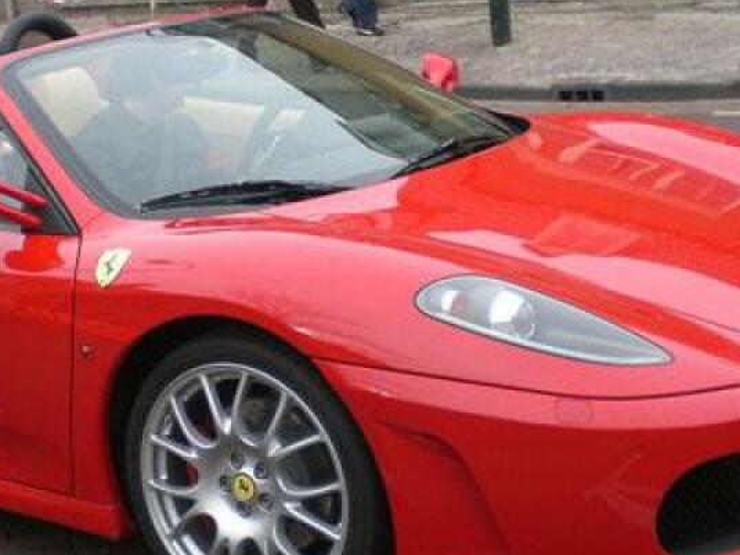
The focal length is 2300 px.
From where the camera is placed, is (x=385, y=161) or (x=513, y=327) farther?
(x=385, y=161)

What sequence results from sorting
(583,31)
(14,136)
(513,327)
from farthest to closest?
(583,31) > (14,136) > (513,327)

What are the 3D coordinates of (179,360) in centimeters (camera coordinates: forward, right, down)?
(543, -45, 20)

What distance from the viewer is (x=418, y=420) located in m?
5.00

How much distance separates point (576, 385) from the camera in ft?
16.2

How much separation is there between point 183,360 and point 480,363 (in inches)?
31.4

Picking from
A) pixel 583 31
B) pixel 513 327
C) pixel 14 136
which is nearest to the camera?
pixel 513 327

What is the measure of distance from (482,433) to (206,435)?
0.80m

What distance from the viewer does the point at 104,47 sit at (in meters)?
6.37

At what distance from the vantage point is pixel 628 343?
198 inches

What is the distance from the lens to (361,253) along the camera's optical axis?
5297 mm

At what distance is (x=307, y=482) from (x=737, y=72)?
10.9 meters

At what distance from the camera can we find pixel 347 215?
558 cm

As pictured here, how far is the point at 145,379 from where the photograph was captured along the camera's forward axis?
18.1 ft

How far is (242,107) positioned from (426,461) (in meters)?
1.52

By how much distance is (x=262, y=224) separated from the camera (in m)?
5.52

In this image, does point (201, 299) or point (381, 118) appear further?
point (381, 118)

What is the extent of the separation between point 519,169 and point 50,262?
1258 millimetres

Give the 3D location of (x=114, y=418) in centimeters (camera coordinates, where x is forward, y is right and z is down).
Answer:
(564, -63, 35)

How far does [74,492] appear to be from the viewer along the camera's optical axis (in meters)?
5.73

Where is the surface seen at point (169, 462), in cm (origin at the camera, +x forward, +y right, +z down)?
(553, -48, 45)

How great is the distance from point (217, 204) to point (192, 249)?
33 centimetres

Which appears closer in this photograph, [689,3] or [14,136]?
[14,136]
